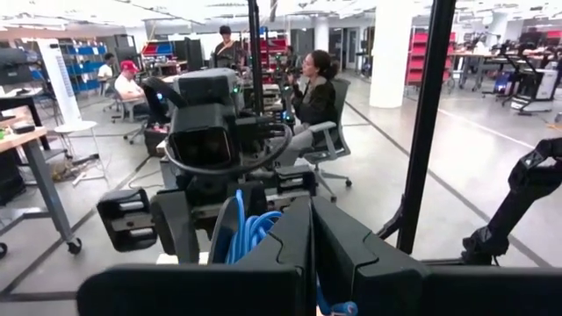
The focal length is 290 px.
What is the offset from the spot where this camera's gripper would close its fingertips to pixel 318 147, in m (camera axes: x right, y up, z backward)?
(0.325, 0.137, -2.585)

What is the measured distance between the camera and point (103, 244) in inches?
87.70

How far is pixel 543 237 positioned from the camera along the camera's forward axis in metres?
2.103

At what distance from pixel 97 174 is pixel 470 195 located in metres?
4.066

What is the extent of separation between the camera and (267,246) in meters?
0.067

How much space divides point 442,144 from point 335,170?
1.656m

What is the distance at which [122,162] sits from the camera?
12.172 ft

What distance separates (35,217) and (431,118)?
2532 millimetres

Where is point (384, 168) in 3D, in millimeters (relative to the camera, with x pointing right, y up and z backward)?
(1187, -91, -3326)

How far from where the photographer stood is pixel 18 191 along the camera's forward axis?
274.0 cm

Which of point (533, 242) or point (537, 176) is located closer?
point (537, 176)

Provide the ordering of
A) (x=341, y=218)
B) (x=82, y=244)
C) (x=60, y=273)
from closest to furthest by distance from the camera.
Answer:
1. (x=341, y=218)
2. (x=60, y=273)
3. (x=82, y=244)

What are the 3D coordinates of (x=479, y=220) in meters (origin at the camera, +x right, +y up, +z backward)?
(1.595, -0.489, -2.279)

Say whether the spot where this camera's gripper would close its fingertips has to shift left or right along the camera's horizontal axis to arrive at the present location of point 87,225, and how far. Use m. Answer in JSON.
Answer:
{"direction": "left", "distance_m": 1.726}

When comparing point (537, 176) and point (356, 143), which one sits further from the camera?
point (356, 143)

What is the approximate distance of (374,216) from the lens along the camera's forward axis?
2.450 m

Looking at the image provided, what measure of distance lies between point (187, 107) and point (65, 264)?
2.463 metres

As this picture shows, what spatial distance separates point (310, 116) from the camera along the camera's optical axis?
2.567 meters

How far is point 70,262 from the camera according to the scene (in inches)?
81.11

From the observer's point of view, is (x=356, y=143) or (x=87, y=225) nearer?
(x=87, y=225)

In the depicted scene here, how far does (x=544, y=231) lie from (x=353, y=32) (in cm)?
420.1

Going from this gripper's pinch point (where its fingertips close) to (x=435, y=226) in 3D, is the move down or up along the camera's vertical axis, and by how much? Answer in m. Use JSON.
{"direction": "down", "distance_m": 0.503}

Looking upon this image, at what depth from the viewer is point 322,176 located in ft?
9.991

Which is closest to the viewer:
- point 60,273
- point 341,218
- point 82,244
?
point 341,218

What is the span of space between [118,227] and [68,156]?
4.175m

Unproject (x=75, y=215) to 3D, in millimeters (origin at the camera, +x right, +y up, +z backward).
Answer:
(-1930, -513, -2615)

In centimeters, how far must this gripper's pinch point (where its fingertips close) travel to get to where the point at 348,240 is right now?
4.0
